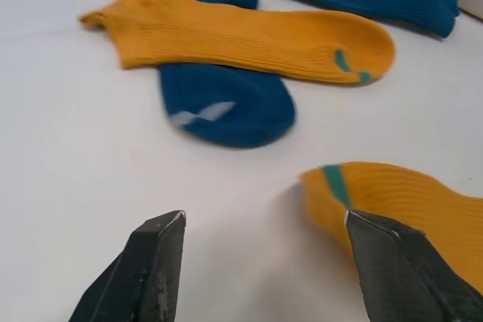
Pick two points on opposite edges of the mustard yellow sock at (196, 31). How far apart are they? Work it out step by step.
Physical size ≈ 23.1 cm
Opposite edges: (82, 23), (393, 45)
Size in the image = sqrt((393 - 82)^2 + (45 - 23)^2) = 312 px
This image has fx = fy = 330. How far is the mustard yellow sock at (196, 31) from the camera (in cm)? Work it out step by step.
Depth = focal length * physical size / size in the image = 330 * 23.1 / 312 = 24.4 cm
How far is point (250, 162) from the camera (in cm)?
18.7
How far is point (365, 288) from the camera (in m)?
0.087
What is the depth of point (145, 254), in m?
0.068
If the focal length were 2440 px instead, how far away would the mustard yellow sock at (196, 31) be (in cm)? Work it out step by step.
Depth = focal length * physical size / size in the image = 2440 * 23.1 / 312 = 180.7 cm
